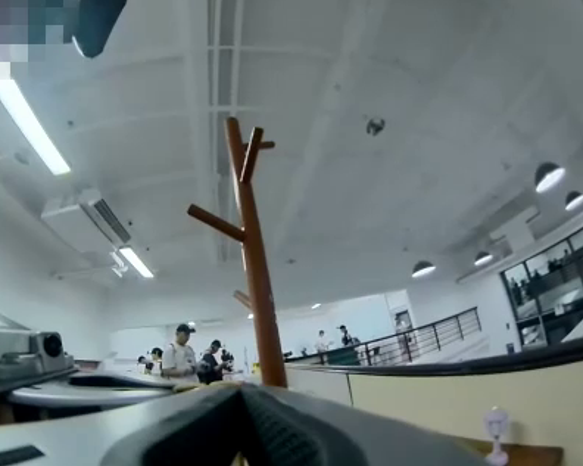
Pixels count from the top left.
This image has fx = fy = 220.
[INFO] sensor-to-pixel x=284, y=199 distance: 4.01 m
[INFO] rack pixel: x=255, y=276
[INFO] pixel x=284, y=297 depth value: 4.84 m
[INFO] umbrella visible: no
